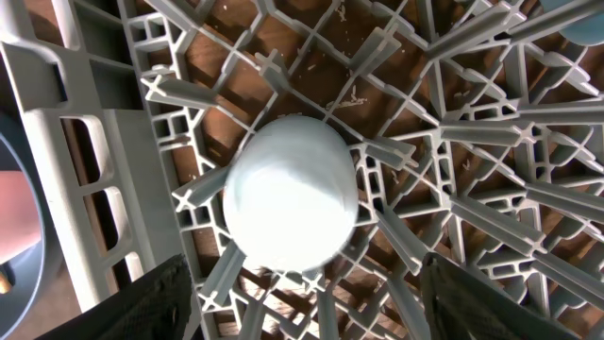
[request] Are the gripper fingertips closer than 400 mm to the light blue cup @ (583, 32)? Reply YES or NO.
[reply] YES
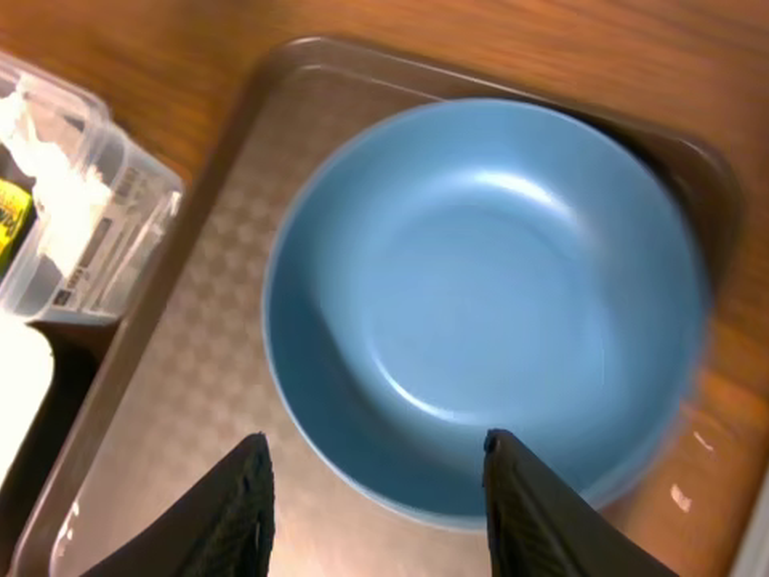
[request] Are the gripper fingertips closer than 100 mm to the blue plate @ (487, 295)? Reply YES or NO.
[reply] NO
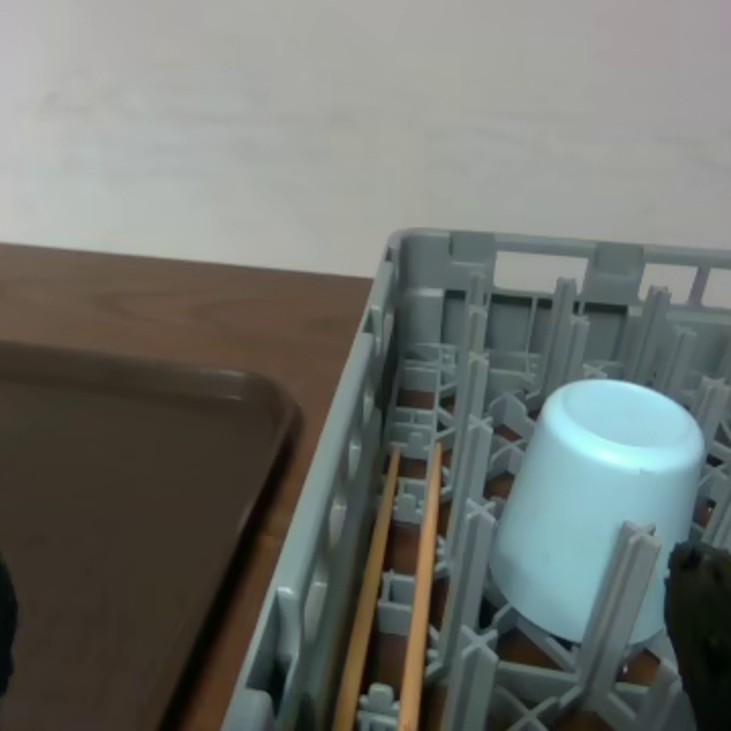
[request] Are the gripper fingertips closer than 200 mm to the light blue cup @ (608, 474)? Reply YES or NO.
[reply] YES
